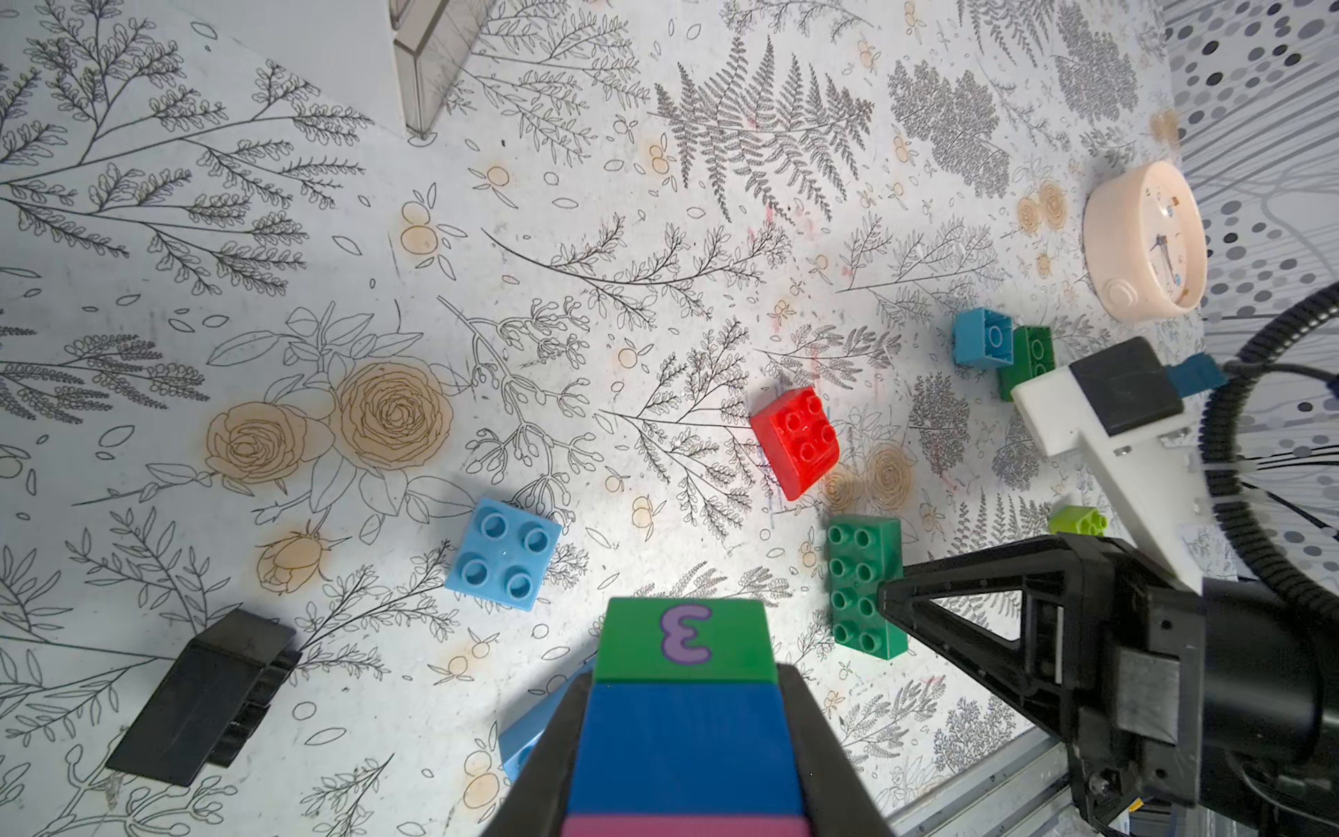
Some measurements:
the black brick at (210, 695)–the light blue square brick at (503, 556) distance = 8.1 cm
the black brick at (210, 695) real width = 2.9 cm
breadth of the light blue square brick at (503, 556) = 3.2 cm
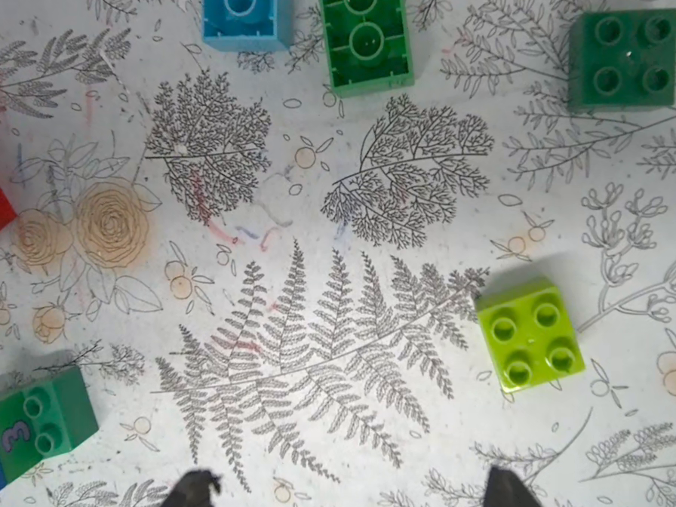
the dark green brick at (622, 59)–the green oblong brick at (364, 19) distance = 9.4 cm
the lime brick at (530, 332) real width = 3.2 cm
